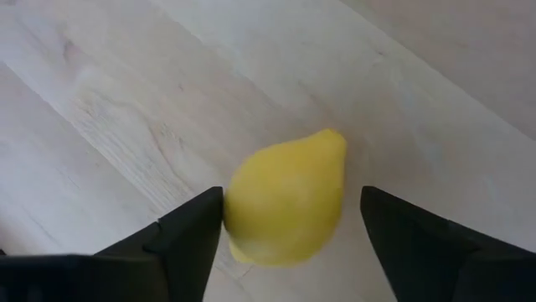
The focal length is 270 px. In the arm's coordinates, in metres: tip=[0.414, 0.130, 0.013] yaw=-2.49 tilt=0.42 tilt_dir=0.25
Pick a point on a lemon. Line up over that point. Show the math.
Lemon: pixel (287, 199)
Spot straight below the gripper: (295, 200)
Offset right in the picture ~ 0.002 m
Offset up in the picture ~ 0.006 m
Picture right, in the arm's axes = (cos(yaw), sin(yaw)) = (cos(-2.49), sin(-2.49)) = (-0.795, -0.606)
Picture up, in the arm's axes = (-sin(yaw), cos(yaw)) = (0.606, -0.795)
Move = offset right * picture right + offset up * picture up = 0.002 * (-0.795, -0.606) + 0.006 * (0.606, -0.795) = (0.002, -0.006) m
New position = tip + move = (0.414, 0.130) + (0.002, -0.006) = (0.416, 0.124) m
Length of the move = sqrt(0.002**2 + (-0.006)**2) = 0.006 m
Already lined up (within 0.02 m)? 0.006 < 0.02, so yes
